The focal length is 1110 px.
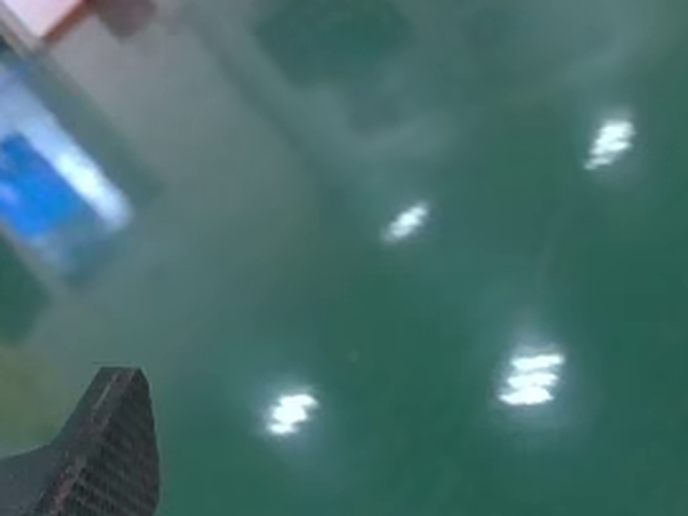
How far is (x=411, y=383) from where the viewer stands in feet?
8.132

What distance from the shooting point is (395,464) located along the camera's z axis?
2.300 meters

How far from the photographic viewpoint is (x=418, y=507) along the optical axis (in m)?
2.156

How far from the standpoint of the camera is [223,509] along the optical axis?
8.441 ft

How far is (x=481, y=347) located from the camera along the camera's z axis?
7.926ft

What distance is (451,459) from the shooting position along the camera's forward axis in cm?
220.3
